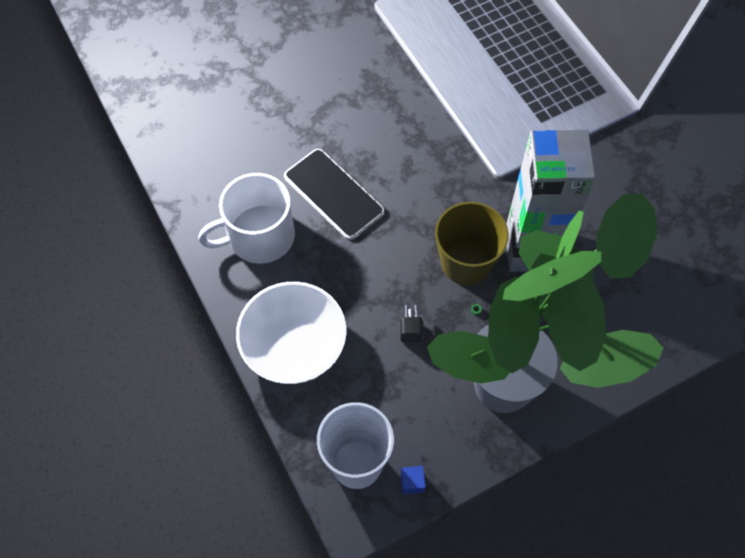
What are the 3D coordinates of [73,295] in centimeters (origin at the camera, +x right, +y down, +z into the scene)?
(-63.6, 3.5, 196.5)

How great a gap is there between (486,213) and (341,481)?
1.250 feet

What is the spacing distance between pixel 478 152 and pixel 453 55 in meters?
0.170

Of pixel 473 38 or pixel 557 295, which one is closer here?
pixel 557 295

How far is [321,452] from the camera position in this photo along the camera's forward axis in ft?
3.296

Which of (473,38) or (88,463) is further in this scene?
(88,463)

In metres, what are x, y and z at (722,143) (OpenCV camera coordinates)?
(0.494, -0.191, 1.307)

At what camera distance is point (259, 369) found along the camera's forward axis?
113.6 cm

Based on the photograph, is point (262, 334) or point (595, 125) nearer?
point (262, 334)

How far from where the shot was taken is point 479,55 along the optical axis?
53.59 inches

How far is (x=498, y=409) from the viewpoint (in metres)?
1.117

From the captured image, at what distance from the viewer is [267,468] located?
1.802 meters

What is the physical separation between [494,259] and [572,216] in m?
0.109

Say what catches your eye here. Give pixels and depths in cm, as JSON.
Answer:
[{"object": "laptop", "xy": [539, 62], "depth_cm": 135.5}, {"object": "block", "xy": [413, 480], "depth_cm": 107.3}]

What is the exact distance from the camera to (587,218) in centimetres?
125.4

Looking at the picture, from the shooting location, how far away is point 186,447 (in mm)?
1820

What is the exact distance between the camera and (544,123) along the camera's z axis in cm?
130.8

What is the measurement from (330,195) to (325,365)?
252 mm
